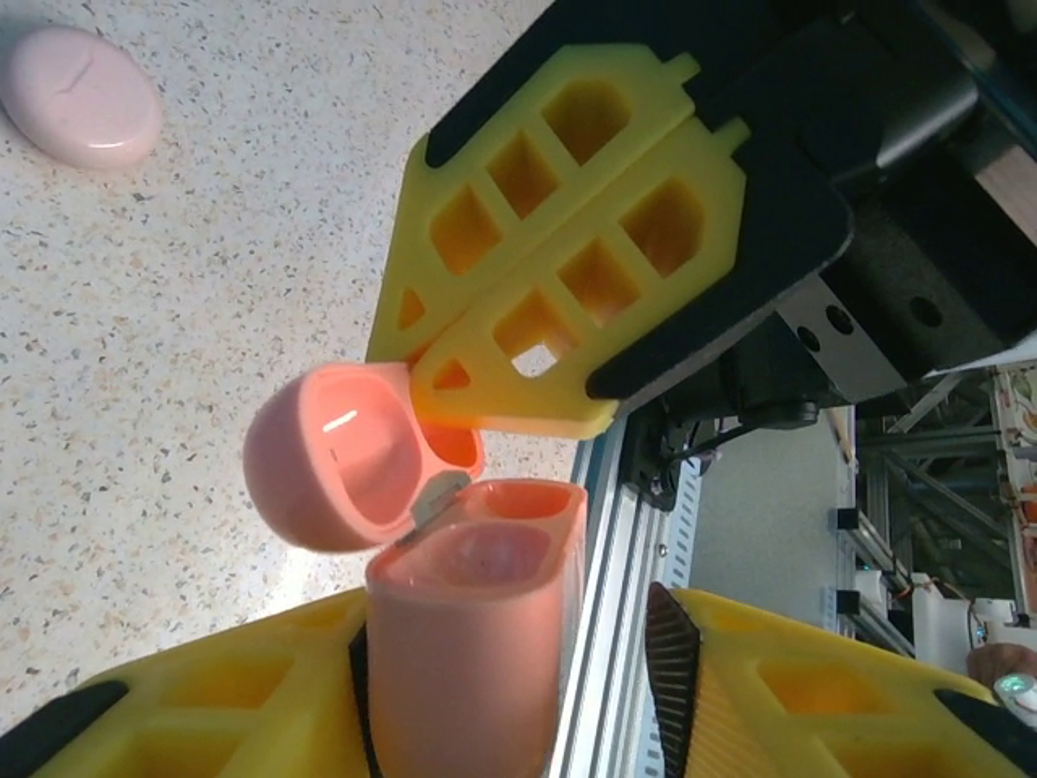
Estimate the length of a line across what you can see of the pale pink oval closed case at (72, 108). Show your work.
Actual size ~ 4.7 cm
Opposite edges: (59, 161), (92, 33)
Size in pixels = sqrt((92 - 59)**2 + (161 - 33)**2) = 132 px
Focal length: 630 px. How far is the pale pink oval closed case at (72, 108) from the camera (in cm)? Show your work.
Depth = focal length * actual size / size in pixels = 630 * 4.7 / 132 = 22.4 cm
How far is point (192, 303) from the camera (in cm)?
25.5
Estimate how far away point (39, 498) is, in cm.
20.9
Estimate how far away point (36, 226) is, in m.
0.22
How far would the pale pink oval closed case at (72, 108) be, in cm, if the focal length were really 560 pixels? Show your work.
Depth = focal length * actual size / size in pixels = 560 * 4.7 / 132 = 19.9 cm
